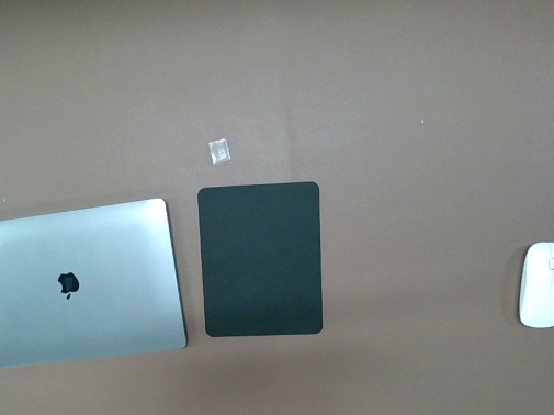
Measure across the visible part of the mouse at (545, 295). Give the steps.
True span ≈ 11.3 cm
Opposite edges: (545, 242), (545, 327)
Span in the image = 327 − 242 = 85 px
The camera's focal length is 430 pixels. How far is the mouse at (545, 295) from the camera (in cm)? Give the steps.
Depth = focal length × true span ÷ span in the image = 430 × 11.3 ÷ 85 = 57.2 cm
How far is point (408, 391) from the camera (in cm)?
59.4
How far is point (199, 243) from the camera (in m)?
0.592
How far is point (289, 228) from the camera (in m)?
0.579
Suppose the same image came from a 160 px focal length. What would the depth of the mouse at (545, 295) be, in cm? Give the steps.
Depth = focal length × true span ÷ span in the image = 160 × 11.3 ÷ 85 = 21.3 cm
